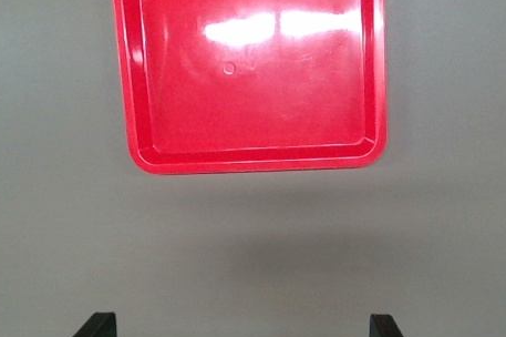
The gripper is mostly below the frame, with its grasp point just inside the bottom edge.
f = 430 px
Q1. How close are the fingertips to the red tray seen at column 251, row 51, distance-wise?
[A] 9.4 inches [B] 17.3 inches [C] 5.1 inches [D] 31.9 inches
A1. [B] 17.3 inches

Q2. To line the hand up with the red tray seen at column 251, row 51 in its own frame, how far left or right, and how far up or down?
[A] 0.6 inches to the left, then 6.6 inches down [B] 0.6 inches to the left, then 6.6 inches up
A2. [B] 0.6 inches to the left, then 6.6 inches up

